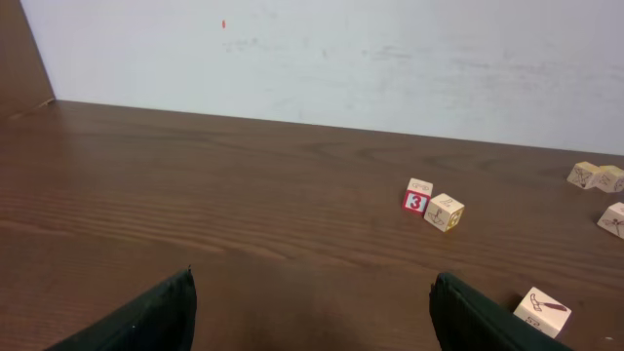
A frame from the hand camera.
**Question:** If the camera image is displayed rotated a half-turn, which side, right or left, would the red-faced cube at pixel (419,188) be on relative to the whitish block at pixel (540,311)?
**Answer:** Right.

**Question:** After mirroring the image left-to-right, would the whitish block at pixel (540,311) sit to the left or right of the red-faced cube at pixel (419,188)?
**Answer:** Left.

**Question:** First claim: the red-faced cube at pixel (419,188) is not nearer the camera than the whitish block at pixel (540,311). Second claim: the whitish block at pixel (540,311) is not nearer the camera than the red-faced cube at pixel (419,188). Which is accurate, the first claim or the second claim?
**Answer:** The first claim.

